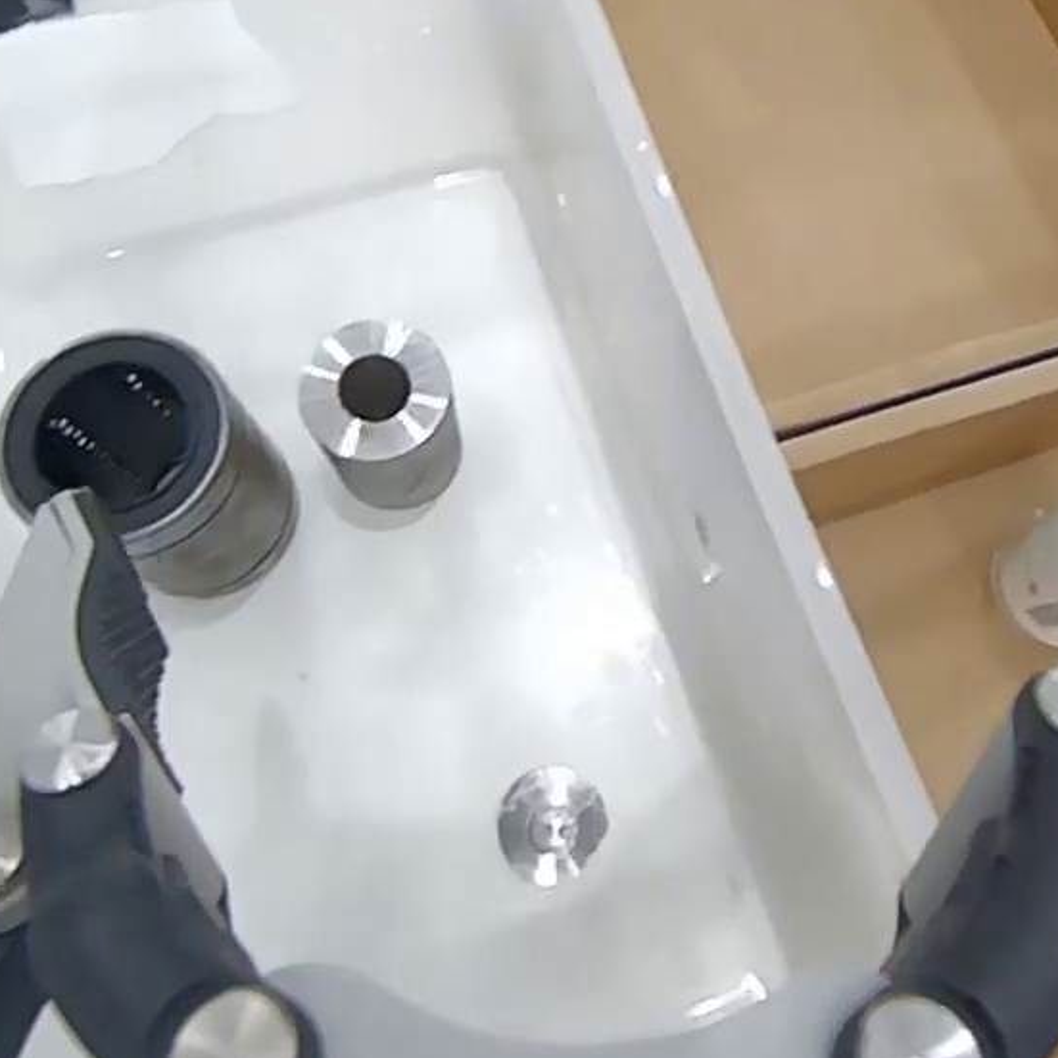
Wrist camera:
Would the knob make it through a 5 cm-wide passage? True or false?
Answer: True.
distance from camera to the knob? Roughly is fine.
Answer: About 21 cm.
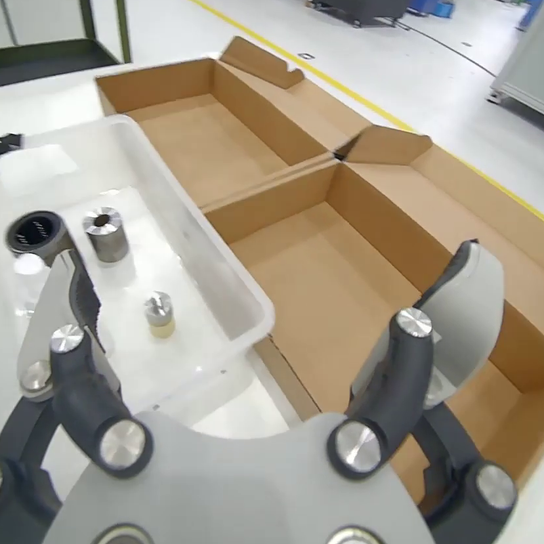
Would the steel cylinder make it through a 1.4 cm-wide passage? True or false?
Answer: False.
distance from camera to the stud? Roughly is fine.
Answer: About 28 cm.
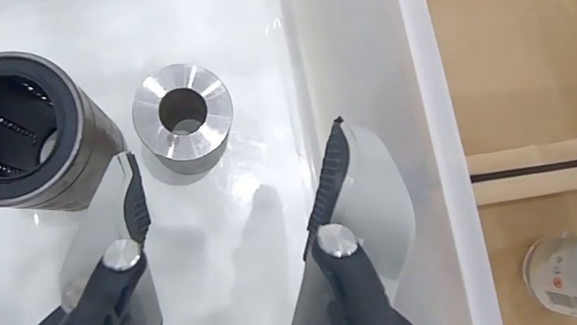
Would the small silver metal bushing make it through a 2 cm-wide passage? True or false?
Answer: False.
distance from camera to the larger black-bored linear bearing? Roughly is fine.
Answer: About 15 cm.
